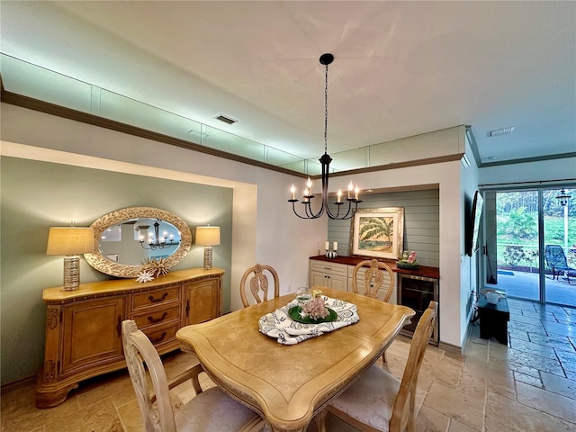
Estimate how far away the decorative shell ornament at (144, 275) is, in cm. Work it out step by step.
Opposite edges: (136, 279), (153, 279)
True size ≈ 20.9 cm
Size in the image = 153 − 136 = 17 px
Focal length ≈ 230 px
Depth = focal length × true size ÷ size in the image = 230 × 20.9 ÷ 17 = 282.8 cm
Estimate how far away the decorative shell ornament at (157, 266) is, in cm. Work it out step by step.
Opposite edges: (143, 269), (169, 269)
True size ≈ 32.7 cm
Size in the image = 169 − 143 = 26 px
Depth = focal length × true size ÷ size in the image = 230 × 32.7 ÷ 26 = 289.3 cm
